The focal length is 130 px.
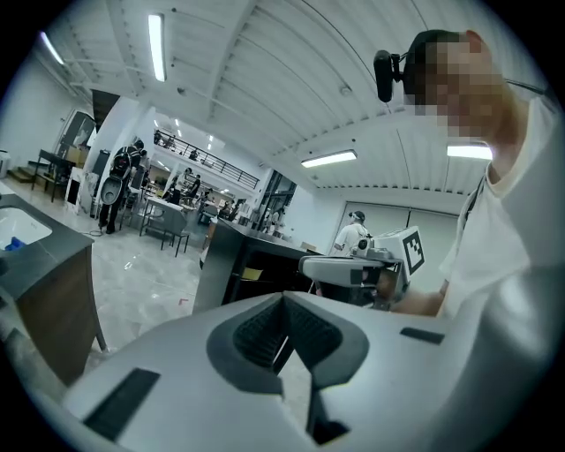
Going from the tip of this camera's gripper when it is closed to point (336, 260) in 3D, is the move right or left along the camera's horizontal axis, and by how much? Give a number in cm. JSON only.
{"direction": "right", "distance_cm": 5.7}

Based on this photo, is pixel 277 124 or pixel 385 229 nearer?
pixel 277 124

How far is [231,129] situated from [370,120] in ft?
9.549

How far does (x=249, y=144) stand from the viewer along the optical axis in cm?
306.5

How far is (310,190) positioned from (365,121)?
3083mm

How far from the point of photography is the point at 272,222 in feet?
14.878

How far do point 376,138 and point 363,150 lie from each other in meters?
0.411

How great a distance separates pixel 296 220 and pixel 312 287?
4360mm

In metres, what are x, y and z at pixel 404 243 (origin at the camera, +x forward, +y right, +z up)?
(0.135, 0.157, -0.021)

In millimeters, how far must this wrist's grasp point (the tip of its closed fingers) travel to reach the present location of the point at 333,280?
65

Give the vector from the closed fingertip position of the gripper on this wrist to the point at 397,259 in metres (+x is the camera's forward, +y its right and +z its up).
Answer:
(0.023, 0.135, 0.012)

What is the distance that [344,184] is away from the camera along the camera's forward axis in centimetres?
354.6

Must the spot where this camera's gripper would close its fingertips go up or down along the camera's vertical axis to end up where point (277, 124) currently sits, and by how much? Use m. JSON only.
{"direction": "up", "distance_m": 2.048}

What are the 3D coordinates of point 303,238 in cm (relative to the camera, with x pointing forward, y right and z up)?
(445.0, 70.1, -41.5)

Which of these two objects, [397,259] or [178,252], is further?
[178,252]

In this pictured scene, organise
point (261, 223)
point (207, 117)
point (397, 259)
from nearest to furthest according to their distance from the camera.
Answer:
1. point (397, 259)
2. point (207, 117)
3. point (261, 223)

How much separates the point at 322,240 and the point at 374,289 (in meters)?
3.945

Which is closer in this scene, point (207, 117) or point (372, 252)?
point (372, 252)

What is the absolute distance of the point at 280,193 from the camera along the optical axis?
201.52 inches

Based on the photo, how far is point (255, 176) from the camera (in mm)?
5279

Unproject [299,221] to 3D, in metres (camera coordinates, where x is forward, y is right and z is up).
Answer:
(4.770, 0.621, 0.196)

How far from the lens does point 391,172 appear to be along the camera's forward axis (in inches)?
85.57

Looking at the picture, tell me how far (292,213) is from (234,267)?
487.4 cm

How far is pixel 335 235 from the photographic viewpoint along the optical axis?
3696 millimetres

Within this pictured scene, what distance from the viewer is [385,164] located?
6.806 feet

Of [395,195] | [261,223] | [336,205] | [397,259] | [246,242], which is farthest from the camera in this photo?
[261,223]

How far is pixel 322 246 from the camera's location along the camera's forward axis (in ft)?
12.653
